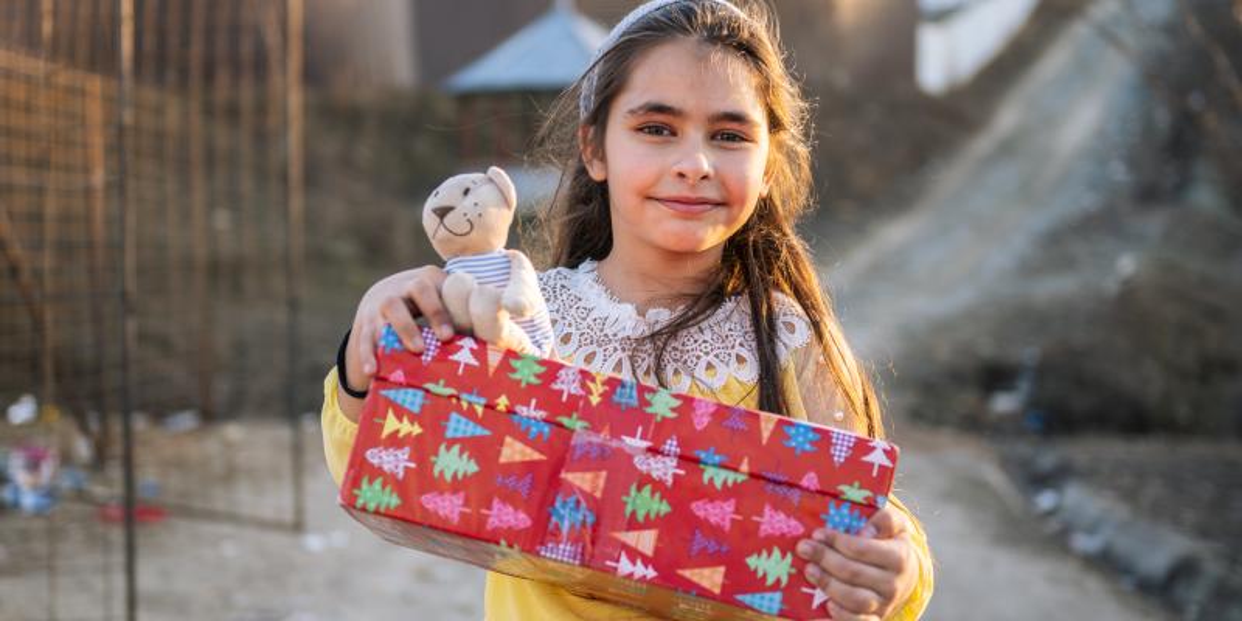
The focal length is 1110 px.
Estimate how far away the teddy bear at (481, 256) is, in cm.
132.1
